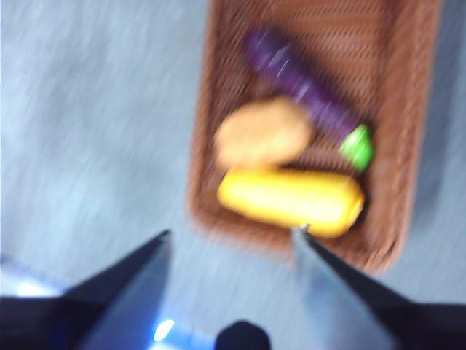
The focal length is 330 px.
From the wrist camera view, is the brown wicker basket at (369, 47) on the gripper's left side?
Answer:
Nope
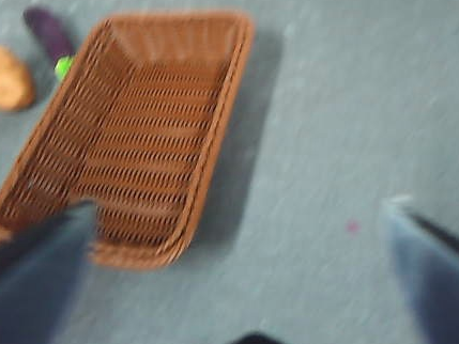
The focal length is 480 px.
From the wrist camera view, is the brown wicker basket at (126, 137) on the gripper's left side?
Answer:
Yep
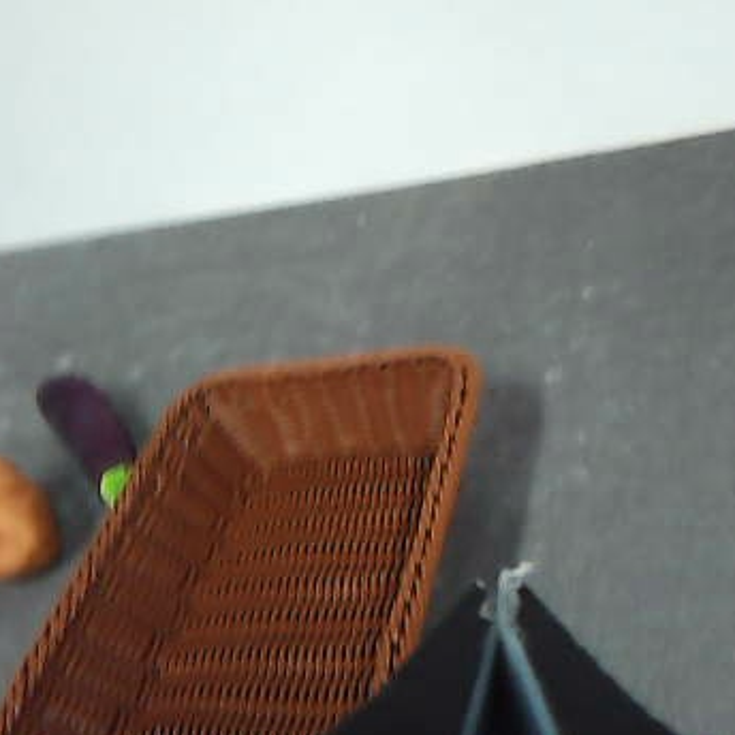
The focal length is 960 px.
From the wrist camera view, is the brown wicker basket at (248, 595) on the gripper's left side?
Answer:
Yep
